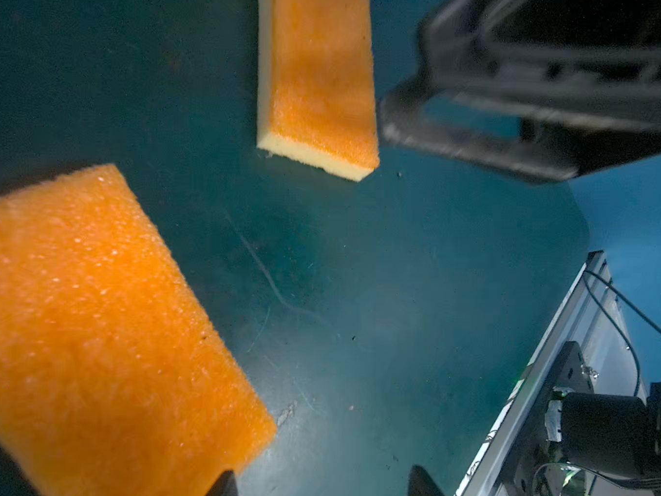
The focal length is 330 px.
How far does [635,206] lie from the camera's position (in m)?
0.444

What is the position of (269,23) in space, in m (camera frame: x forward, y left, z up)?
(0.186, 0.033, 0.109)

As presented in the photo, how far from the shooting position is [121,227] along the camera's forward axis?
0.119 m

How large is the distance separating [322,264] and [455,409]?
0.146 m

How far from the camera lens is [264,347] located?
15.5 cm

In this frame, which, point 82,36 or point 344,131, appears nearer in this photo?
point 82,36

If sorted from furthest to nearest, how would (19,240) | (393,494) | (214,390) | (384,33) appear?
(384,33) → (393,494) → (214,390) → (19,240)

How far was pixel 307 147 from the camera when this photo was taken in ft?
0.589

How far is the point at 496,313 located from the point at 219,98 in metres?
0.266

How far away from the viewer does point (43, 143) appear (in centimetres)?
12.3

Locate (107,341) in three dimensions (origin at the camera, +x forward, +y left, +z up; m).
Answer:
(0.107, 0.076, -0.030)

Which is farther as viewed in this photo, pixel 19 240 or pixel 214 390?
pixel 214 390

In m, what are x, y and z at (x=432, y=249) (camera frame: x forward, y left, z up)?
(0.252, -0.077, -0.003)

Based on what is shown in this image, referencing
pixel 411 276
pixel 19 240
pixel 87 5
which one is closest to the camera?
pixel 19 240

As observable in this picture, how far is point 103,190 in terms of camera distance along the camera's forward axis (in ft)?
0.386

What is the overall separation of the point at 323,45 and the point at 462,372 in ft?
0.744

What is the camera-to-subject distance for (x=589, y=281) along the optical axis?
0.441m

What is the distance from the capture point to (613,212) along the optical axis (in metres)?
0.460

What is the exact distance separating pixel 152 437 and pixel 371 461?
0.124 metres

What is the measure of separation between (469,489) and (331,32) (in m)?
0.297

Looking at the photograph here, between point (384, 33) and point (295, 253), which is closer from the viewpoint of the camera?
point (295, 253)

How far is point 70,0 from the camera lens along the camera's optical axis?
5.53 inches

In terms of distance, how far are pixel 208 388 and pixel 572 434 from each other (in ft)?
1.056
